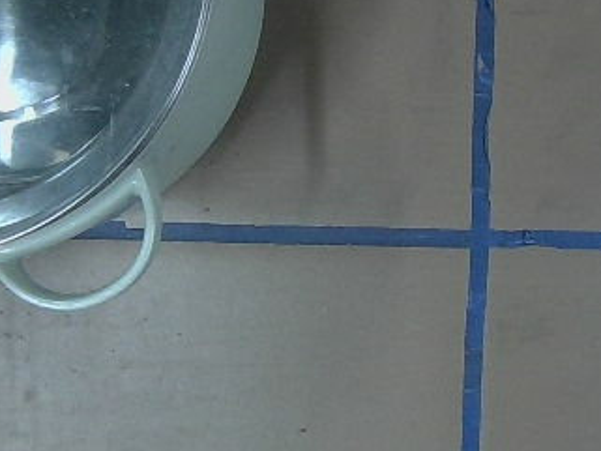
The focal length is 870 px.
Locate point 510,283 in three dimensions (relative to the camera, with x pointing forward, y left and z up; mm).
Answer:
(459, -113, -31)

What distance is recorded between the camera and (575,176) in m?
0.448

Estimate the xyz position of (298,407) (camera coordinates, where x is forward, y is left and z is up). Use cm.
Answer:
(47.9, 0.1, -10.0)

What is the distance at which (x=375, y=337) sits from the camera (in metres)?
0.470

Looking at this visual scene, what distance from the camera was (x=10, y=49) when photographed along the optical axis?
349 mm

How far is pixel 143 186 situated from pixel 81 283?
15.9cm

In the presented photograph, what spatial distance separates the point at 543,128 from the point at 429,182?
6.7cm

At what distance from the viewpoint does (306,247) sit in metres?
0.468

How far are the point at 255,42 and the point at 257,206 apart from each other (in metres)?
0.096

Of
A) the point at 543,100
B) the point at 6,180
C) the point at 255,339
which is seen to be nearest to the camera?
the point at 6,180

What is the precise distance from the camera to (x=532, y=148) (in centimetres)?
44.8

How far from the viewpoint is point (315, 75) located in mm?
455

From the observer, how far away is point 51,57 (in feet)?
1.152

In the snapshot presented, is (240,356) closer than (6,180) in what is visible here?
No

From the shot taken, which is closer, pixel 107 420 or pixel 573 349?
pixel 573 349

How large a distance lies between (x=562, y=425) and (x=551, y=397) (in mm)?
17

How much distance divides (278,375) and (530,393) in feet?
0.456

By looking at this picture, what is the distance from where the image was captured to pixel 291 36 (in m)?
0.454

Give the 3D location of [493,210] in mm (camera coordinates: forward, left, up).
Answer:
(455, -103, 8)

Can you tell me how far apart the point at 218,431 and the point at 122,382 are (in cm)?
5.8

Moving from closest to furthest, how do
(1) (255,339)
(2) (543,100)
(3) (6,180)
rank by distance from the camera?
(3) (6,180) < (2) (543,100) < (1) (255,339)

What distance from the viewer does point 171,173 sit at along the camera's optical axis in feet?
1.218
